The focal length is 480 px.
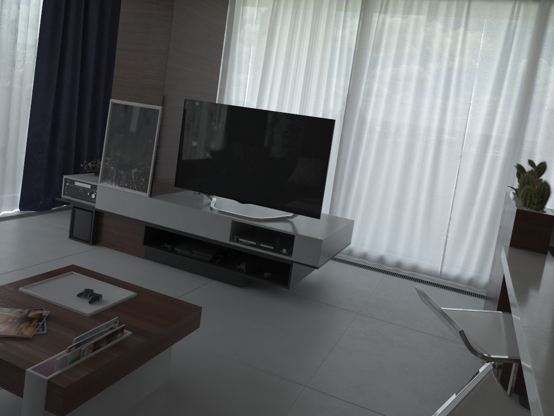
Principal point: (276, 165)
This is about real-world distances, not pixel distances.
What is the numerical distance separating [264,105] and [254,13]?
3.15 ft

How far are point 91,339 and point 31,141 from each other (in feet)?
11.3

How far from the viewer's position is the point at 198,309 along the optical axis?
219cm

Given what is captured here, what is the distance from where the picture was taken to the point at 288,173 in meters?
3.42

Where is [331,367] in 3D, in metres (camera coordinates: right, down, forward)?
(0.29, 1.06, 2.51)

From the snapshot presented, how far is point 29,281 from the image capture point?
222 cm

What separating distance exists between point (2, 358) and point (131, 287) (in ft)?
2.49

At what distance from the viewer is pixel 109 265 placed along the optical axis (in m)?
3.52

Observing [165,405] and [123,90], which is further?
[123,90]

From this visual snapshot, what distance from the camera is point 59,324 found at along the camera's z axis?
1.87 meters

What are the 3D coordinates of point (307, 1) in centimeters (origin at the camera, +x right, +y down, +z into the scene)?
(30, -161, 473)

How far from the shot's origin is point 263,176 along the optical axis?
3502mm

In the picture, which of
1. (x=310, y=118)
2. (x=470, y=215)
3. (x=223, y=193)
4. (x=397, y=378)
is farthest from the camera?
(x=470, y=215)

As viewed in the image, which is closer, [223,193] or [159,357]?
[159,357]

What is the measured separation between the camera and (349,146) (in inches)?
182

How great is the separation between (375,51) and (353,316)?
7.92 feet

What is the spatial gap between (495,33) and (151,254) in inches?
133

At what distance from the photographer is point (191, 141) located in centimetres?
373

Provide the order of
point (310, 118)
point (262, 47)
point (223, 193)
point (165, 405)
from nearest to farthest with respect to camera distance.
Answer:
1. point (165, 405)
2. point (310, 118)
3. point (223, 193)
4. point (262, 47)

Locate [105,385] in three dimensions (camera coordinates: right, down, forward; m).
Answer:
(-0.60, 0.77, 1.66)

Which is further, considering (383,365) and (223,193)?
(223,193)

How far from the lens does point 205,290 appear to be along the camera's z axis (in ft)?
10.9

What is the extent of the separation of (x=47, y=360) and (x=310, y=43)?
376 centimetres
